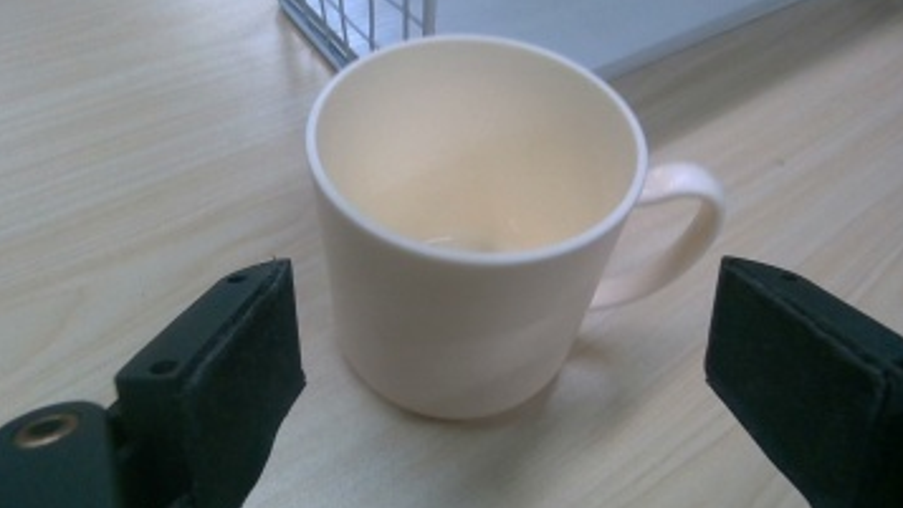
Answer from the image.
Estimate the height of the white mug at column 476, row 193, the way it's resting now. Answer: It stands 92 mm high.
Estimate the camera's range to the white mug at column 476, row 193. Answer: Close to 199 mm.
